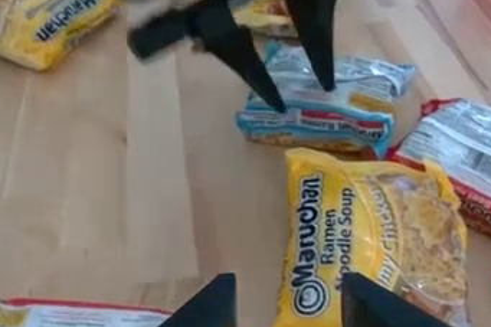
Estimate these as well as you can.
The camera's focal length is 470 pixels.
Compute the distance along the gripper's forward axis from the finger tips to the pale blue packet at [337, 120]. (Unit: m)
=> About 0.252 m along the axis.
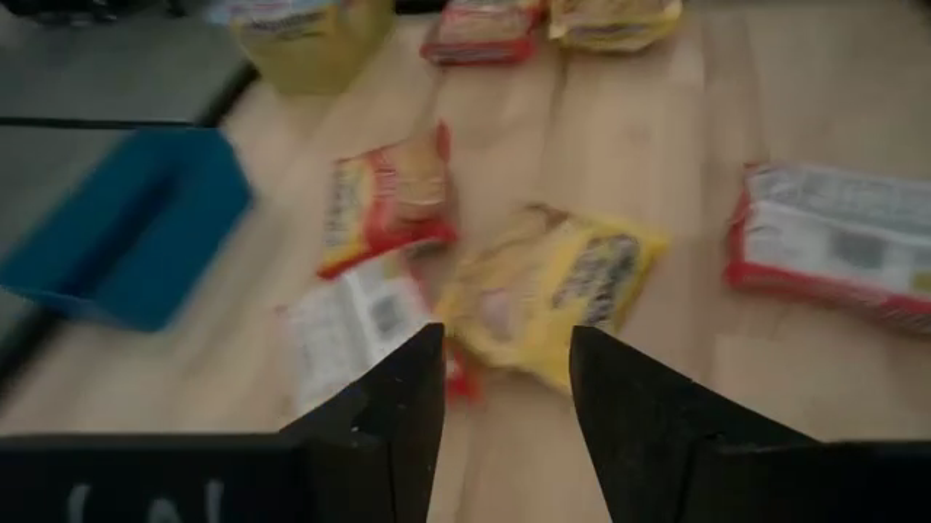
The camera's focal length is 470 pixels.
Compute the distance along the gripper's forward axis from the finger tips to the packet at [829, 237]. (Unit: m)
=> About 0.191 m along the axis.
